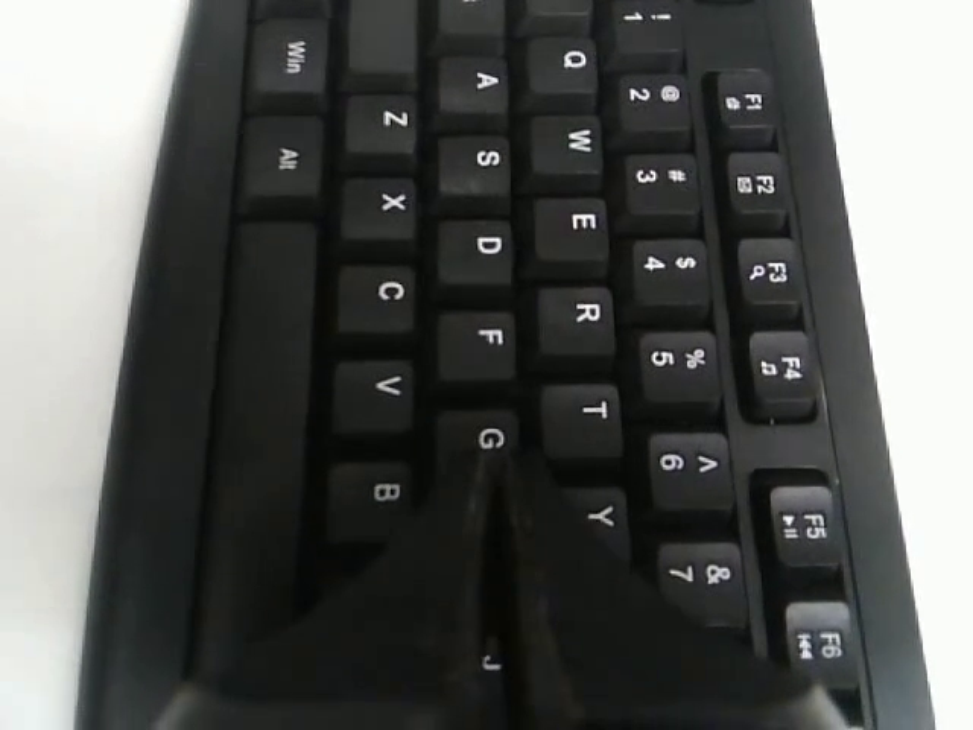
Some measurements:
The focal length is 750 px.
Sideways, where's the keyboard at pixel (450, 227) compared to the fingertips?
Answer:
Left: 0.8 cm
Given the gripper's current pointing direction, how far ahead of the fingertips is the keyboard?
[A] 2.4 cm
[B] 1.3 cm
[C] 4.5 cm
[D] 8.3 cm
Answer:
C
